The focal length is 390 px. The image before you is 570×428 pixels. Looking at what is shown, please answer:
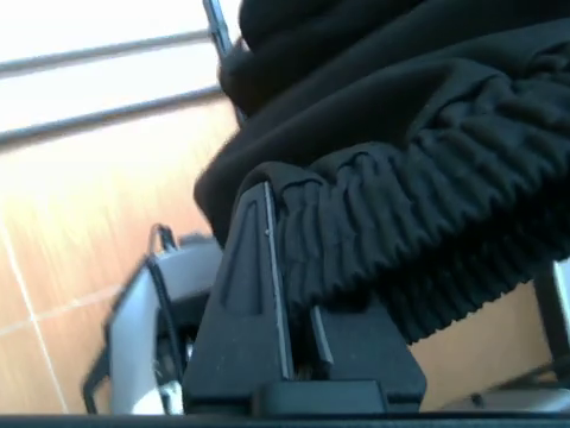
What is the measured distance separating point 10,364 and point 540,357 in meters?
1.764

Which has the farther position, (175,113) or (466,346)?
(466,346)

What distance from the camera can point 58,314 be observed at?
35.02 inches

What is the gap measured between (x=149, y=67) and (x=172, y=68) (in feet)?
0.206

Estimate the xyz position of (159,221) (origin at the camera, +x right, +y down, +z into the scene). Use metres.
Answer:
(-0.333, 0.020, 1.000)

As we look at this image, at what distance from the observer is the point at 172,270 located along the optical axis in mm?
764

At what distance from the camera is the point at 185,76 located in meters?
1.037

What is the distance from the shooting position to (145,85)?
0.990 meters

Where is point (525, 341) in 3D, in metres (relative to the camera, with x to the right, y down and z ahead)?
(0.894, 0.478, 1.516)

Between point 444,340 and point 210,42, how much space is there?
1.221 meters

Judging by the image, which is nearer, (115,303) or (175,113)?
(115,303)

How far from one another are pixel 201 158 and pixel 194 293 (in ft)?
1.365

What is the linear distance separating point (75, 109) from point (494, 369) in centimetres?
160.4

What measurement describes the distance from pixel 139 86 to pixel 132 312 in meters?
0.591

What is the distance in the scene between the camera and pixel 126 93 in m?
0.970

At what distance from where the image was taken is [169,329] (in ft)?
2.491

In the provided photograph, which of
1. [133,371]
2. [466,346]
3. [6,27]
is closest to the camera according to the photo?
[133,371]

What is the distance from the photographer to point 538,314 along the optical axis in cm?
155.3

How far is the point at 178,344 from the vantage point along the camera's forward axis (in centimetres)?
77.8

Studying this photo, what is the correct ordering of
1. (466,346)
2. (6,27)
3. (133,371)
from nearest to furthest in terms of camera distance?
1. (133,371)
2. (6,27)
3. (466,346)

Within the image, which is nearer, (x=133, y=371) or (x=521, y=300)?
(x=133, y=371)

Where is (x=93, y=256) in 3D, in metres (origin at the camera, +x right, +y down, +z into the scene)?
(-0.480, 0.105, 0.927)

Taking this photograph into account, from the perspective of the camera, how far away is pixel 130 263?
3.166ft
